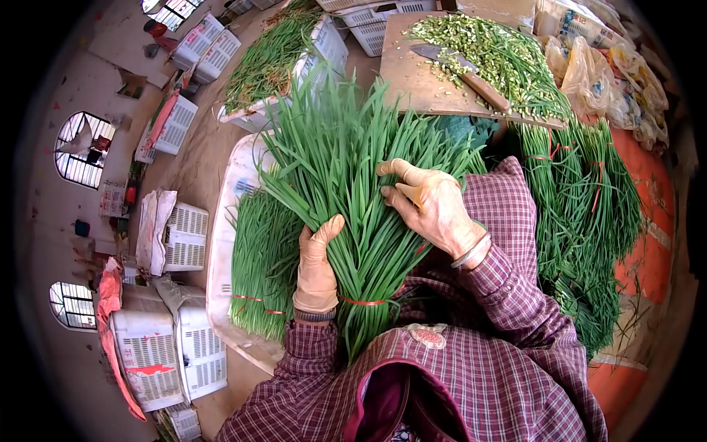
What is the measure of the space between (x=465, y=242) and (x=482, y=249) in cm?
2.3

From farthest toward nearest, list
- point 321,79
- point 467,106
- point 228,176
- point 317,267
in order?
point 321,79 > point 228,176 > point 467,106 > point 317,267

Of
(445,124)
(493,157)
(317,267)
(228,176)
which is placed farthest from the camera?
(228,176)

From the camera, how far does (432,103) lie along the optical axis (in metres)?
0.394

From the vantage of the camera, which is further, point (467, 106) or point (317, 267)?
point (467, 106)

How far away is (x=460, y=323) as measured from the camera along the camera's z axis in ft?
1.061

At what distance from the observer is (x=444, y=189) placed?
0.236 m

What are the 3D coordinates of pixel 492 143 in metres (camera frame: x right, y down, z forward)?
(0.415, -0.247, 0.589)

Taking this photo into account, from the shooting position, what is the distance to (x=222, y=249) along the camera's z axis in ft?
2.172

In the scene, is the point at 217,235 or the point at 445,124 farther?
the point at 217,235

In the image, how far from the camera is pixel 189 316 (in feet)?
2.570

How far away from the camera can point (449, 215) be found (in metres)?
0.235

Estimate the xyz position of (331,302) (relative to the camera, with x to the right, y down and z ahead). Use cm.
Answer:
(-4.1, 11.6, 31.5)

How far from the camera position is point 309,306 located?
0.296 metres

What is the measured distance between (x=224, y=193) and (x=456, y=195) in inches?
27.99

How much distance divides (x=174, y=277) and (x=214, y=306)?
0.809 metres

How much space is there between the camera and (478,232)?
0.239m

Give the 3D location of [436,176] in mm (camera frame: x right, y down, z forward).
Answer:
(85, -51, 239)

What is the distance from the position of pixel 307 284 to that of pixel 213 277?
1.771 feet

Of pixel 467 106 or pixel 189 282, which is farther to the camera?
pixel 189 282

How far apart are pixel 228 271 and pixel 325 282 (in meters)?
0.557

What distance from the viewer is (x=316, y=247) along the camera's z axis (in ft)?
0.969

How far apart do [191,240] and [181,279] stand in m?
0.289
